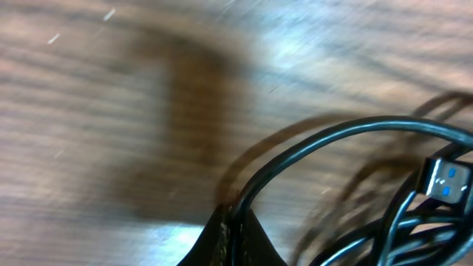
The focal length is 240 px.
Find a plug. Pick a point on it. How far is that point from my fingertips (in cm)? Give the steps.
Where the fingertips would meet: pixel (234, 218), depth ≈ 9.5 cm
Plug: pixel (444, 181), depth ≈ 8.2 cm
Ahead = object depth − fingertip depth = 8.2 − 9.5 = -1.3 cm
Right of the fingertips ≈ 7.2 cm
Down from the fingertips ≈ -1.7 cm
Distance = √(ahead² + right² + down²) = √((-1.3)² + 7.2² + (-1.7)²) = 7.5 cm
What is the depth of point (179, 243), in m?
0.098
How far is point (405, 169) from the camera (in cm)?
9.8
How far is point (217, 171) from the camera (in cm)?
9.2
